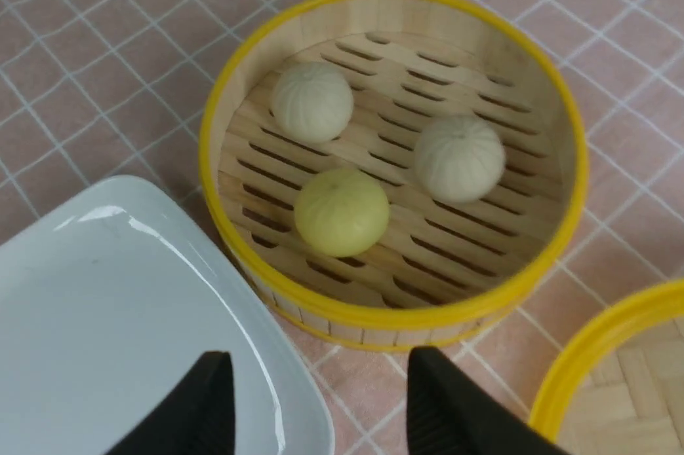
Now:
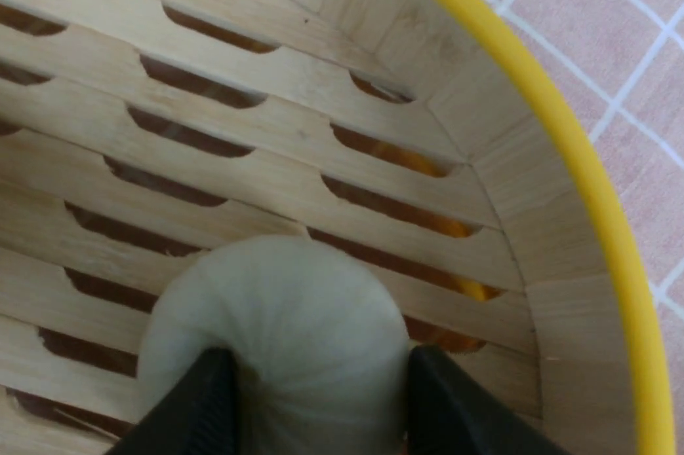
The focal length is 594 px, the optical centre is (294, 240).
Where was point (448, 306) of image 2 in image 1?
[520, 155]
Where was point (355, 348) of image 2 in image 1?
[476, 137]
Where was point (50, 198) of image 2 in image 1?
[373, 111]
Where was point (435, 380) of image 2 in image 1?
on the gripper
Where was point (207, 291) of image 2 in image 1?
[429, 124]
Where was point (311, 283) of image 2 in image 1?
[463, 121]
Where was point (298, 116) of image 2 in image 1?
[464, 89]
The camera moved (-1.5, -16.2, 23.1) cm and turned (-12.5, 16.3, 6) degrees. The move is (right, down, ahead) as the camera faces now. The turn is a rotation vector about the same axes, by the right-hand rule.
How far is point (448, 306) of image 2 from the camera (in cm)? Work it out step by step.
Same point in image 1: (520, 155)
Lens distortion: small
Without the rotation = (520, 155) rotated by (12.5, -16.3, -6) degrees = (332, 11)
Parallax in y = 11 - 306 = -295 px
Pixels from centre = 11 - 240 = -229 px
Depth = (focal length × move down - pixels from centre × move ahead) / parallax = (594 × (-16.2) - (-229) × 23.1) / (-295) = (-9622.8 - (-5289.9)) / (-295) = -4332.9 / (-295) = 14.7 cm
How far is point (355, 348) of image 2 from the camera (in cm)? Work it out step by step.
Same point in image 1: (476, 137)
Lens distortion: small
Without the rotation = (476, 137) rotated by (12.5, -16.3, -6) degrees = (288, -7)
Parallax in y = -7 - 348 = -355 px
Pixels from centre = -7 - 240 = -247 px
Depth = (focal length × move down - pixels from centre × move ahead) / parallax = (594 × (-16.2) - (-247) × 23.1) / (-355) = (-9622.8 - (-5705.7)) / (-355) = -3917.1 / (-355) = 11.0 cm
